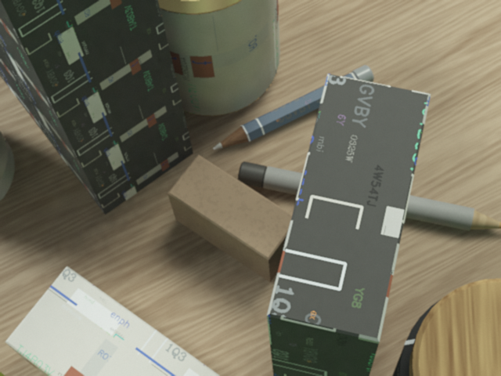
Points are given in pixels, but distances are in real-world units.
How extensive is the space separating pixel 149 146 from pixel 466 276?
17.1 cm

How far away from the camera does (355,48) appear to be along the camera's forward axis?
1.857ft

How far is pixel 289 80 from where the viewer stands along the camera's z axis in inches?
22.06

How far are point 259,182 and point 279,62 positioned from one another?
73 mm

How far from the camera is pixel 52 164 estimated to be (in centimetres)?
54.7

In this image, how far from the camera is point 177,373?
0.466 m

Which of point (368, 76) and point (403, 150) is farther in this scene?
point (368, 76)

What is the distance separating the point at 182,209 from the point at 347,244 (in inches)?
7.26

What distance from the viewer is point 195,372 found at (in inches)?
18.34

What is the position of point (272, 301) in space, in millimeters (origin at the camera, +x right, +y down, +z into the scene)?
(7, 36, 326)

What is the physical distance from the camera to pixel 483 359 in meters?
0.357

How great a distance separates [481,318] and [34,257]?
10.03 inches

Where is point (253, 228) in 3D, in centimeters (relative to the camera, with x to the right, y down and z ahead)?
(0.1, 1.9, 48.8)

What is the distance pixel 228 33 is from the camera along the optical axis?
18.74 inches

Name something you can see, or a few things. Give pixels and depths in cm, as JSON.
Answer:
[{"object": "pencil", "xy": [286, 113], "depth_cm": 54.2}]

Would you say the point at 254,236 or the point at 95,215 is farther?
the point at 95,215

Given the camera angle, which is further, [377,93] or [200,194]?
[200,194]

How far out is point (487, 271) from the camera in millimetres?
514
